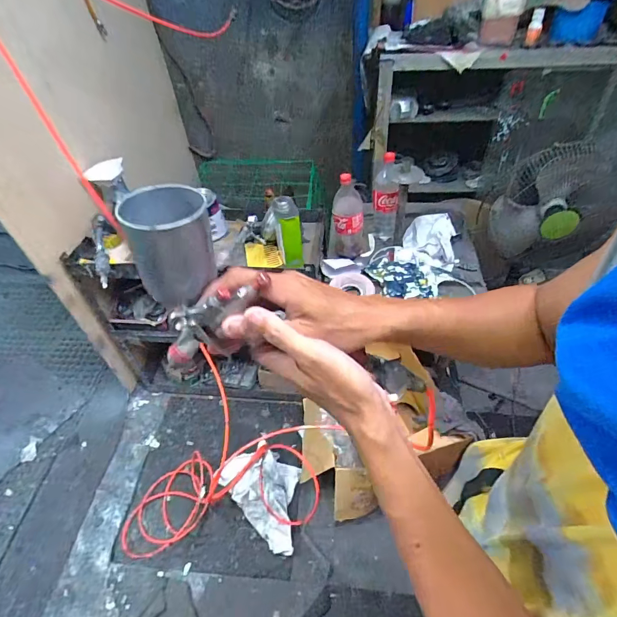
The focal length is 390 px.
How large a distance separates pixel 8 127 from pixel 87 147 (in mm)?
710

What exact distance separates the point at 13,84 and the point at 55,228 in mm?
368

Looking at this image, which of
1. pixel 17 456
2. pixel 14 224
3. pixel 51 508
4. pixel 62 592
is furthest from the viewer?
pixel 17 456

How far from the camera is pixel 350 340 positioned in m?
0.33

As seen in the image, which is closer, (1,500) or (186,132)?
(1,500)

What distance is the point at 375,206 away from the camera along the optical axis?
48.29 inches

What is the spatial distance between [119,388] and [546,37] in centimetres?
196.5

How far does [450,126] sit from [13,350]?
2.04 m

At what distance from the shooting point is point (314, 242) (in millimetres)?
1195

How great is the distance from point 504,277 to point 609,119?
57.2 centimetres

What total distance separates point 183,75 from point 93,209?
789 millimetres

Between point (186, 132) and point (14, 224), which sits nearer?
point (14, 224)

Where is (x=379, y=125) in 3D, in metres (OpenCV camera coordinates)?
(0.257, -0.660, 1.385)

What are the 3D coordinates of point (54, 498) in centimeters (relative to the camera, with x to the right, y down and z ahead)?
(-88.5, 66.4, 136.7)

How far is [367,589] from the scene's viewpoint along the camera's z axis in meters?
1.11

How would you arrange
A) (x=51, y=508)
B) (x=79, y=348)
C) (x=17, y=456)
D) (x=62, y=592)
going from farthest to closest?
(x=79, y=348), (x=17, y=456), (x=51, y=508), (x=62, y=592)

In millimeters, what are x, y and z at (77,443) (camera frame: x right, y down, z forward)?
(-884, 517, 1495)

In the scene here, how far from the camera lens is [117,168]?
1238mm

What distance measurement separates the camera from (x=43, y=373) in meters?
1.68

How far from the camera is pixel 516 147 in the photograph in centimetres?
133.8

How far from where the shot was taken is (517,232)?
122.4 centimetres

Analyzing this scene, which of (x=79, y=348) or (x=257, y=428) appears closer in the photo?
(x=257, y=428)

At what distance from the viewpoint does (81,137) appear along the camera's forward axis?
157.8cm
